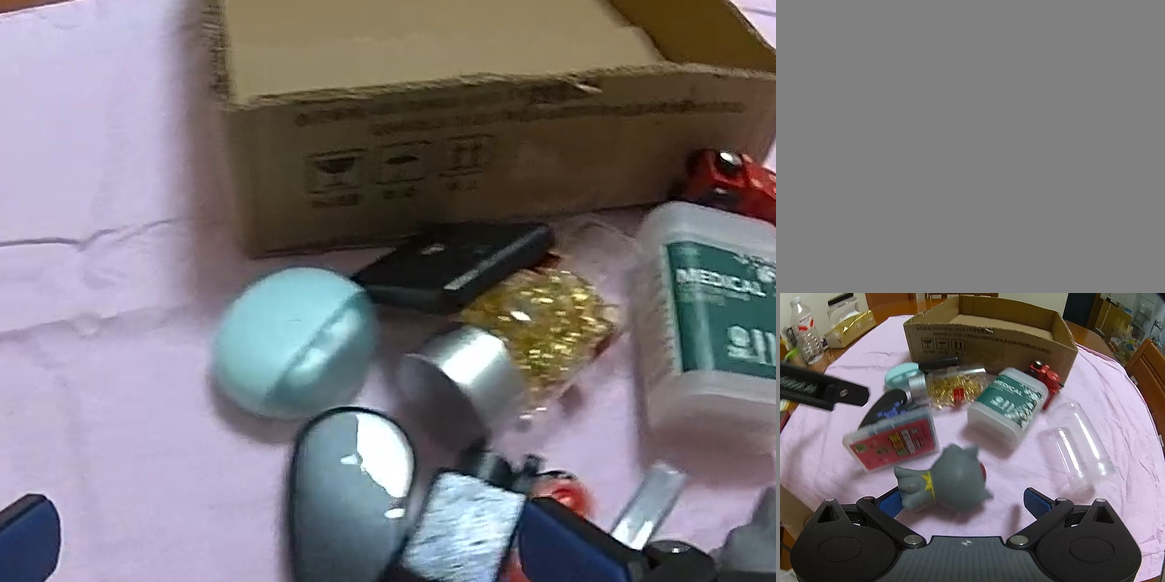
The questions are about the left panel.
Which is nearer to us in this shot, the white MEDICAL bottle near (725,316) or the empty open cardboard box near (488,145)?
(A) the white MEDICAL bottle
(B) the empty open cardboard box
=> A
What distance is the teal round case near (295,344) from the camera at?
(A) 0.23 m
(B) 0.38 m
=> A
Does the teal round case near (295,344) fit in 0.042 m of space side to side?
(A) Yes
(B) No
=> B
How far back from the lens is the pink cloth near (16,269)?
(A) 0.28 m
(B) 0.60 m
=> A
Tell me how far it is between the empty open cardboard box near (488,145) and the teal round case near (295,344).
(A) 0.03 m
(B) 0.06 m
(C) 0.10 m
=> C
